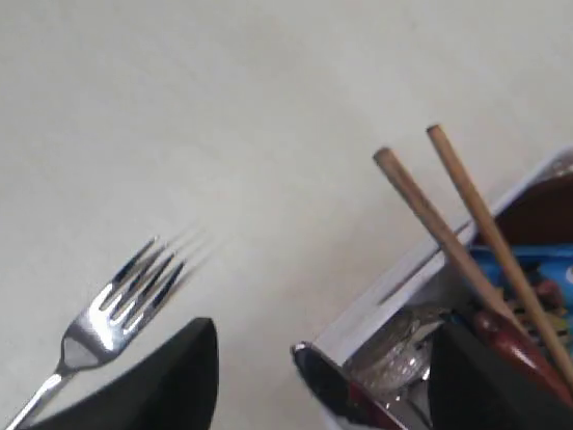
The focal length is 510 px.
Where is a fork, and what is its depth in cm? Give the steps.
Location: (138, 291)
Edges: (68, 327), (106, 362)
Apparent size = √((106 - 68)² + (362 - 327)²) = 52 px
Actual size ≈ 2.3 cm
Distance from the camera = focal length · actual size / apparent size = 510 · 2.3 / 52 = 22.6 cm
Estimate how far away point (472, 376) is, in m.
0.092
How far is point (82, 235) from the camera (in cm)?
23.6
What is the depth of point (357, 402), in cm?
14.9
